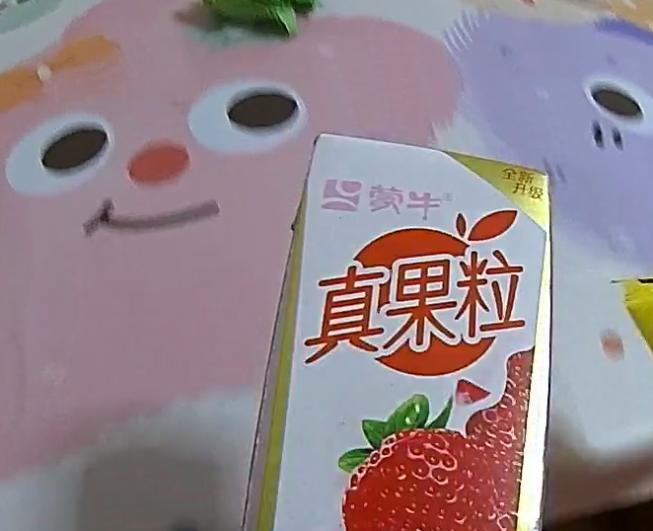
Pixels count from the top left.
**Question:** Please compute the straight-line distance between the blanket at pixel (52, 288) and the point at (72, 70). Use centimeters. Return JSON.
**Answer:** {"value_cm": 18.4}

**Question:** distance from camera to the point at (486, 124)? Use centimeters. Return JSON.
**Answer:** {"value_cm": 34.2}

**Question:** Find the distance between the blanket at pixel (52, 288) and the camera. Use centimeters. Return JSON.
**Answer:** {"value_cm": 26.1}

